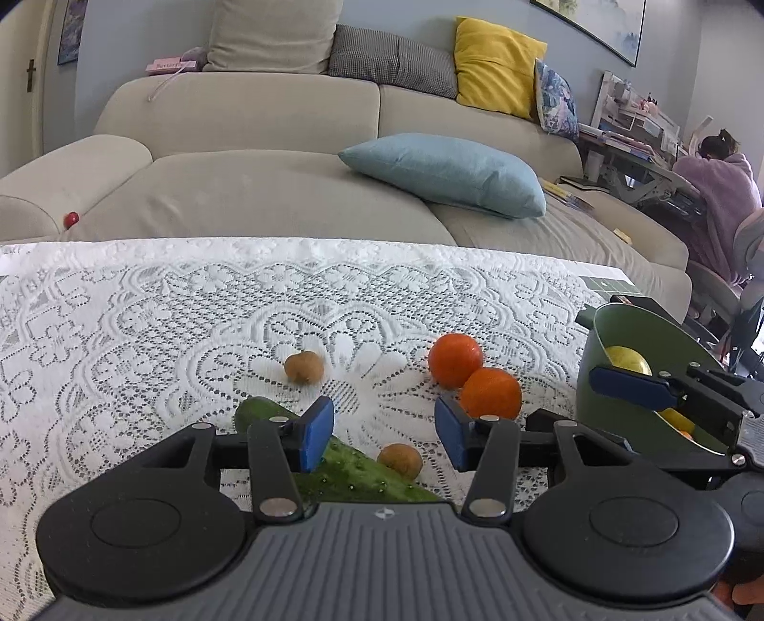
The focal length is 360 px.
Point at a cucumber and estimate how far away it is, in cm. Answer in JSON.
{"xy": [346, 475], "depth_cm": 16.4}
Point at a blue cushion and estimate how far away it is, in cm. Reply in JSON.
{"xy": [441, 169], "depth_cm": 67.8}
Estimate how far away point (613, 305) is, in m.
0.282
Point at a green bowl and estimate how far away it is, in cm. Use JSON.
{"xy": [635, 328], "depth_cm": 29.8}
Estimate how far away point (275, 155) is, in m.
0.823
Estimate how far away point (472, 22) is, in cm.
100.5
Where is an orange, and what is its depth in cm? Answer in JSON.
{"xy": [454, 357], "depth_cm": 26.3}
